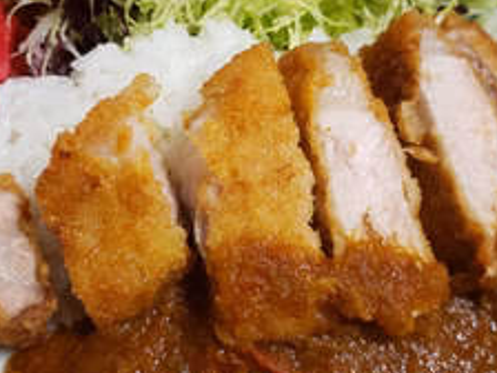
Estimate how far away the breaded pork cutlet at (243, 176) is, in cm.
18.1
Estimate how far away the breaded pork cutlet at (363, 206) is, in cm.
18.2
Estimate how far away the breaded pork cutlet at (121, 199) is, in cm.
18.0
